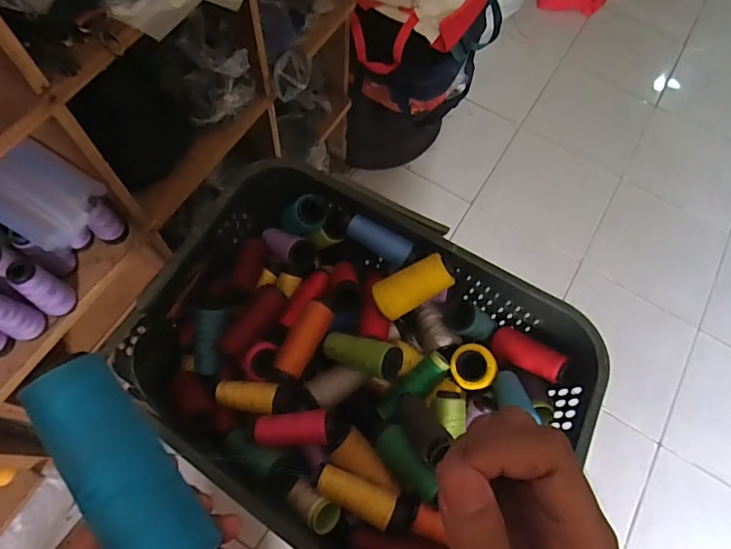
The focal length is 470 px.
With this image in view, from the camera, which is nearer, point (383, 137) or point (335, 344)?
point (335, 344)

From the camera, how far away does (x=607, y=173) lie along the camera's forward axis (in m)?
1.62

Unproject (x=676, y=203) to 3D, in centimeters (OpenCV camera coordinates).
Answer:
(100.4, -22.9, 152.5)

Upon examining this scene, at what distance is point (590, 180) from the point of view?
63.41 inches

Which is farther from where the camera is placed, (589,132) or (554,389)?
(589,132)

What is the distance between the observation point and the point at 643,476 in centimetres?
126.9

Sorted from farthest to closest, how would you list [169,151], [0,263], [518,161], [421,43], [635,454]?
[518,161], [635,454], [421,43], [169,151], [0,263]

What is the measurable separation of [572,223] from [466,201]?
34.9 centimetres

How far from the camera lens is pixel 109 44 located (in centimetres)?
53.2

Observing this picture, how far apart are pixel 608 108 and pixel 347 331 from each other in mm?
1548

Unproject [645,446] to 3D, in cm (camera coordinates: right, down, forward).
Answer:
(75.4, 46.3, 127.3)

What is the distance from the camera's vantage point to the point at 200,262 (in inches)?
24.60

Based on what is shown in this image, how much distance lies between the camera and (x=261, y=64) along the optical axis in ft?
2.66

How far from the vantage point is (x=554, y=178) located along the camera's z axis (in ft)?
5.32

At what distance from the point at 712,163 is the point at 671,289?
53.2 cm

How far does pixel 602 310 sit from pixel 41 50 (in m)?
1.51

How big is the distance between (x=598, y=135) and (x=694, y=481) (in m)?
1.14

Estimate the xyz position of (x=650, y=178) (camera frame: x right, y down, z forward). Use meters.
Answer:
(0.955, -0.320, 1.582)

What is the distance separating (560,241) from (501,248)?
0.19 meters

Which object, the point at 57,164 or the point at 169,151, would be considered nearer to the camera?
the point at 57,164

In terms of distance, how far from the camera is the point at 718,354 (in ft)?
4.52

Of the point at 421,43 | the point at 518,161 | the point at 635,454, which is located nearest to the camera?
the point at 421,43

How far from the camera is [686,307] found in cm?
141.5
